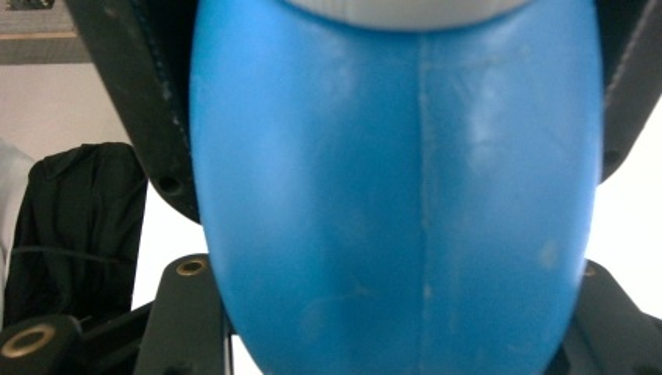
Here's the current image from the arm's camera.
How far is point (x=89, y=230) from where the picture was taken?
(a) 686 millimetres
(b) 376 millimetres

(b) 376 millimetres

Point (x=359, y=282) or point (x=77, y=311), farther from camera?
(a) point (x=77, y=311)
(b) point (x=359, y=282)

(a) point (x=77, y=311)

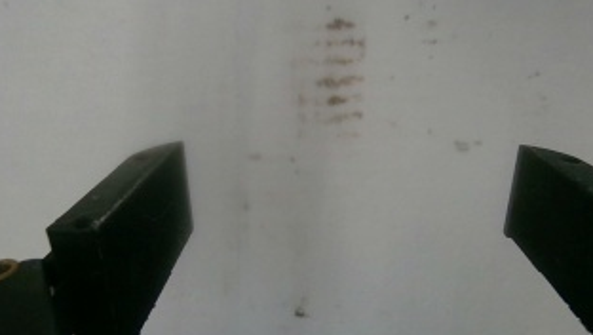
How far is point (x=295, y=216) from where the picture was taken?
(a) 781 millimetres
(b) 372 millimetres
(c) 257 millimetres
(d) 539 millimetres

(c) 257 millimetres

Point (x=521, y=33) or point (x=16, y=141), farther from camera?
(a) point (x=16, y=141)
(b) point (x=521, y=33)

(a) point (x=16, y=141)

